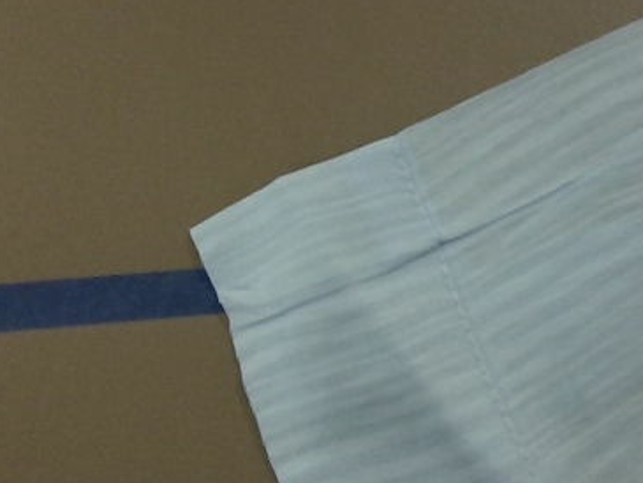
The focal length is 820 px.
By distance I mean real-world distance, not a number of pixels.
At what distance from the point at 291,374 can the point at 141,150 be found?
0.192ft

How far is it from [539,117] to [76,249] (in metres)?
0.105

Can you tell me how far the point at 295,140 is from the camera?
182mm

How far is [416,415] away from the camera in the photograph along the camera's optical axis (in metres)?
0.165

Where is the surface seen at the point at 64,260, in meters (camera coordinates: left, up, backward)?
(0.053, -0.004, -0.175)

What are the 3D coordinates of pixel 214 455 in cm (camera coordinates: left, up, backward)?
(2.1, -4.2, -16.5)

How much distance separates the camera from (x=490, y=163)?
0.179 m

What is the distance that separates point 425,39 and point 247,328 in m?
0.078

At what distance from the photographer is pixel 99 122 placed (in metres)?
0.182

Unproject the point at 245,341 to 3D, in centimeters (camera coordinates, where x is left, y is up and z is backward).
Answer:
(1.5, -2.0, -17.0)

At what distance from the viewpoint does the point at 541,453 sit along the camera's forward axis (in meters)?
0.163

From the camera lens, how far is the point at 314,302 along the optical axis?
0.171 meters

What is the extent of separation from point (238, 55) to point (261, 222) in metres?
0.040

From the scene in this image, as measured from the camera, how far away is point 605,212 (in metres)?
0.176

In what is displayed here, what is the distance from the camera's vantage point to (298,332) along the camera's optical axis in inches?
6.69

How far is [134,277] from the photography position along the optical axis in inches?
6.86

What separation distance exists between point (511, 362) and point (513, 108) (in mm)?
57
